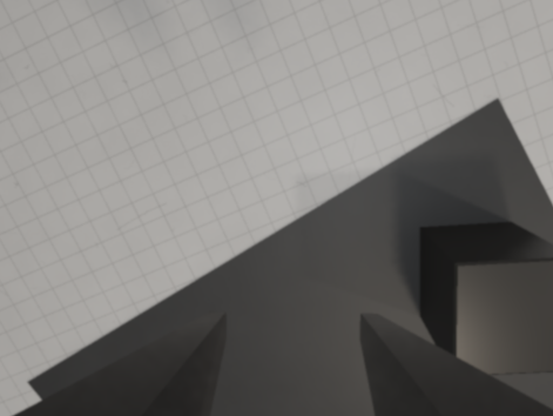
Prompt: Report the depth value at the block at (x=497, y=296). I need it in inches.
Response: 8.0 inches

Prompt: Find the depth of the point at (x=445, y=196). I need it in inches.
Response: 10.3 inches

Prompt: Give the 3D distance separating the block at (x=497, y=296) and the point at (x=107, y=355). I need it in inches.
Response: 8.7 inches

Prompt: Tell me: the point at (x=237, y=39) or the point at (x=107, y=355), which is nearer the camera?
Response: the point at (x=237, y=39)

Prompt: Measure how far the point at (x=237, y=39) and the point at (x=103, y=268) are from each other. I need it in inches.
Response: 5.8 inches

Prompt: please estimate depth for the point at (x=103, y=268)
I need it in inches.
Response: 11.1 inches

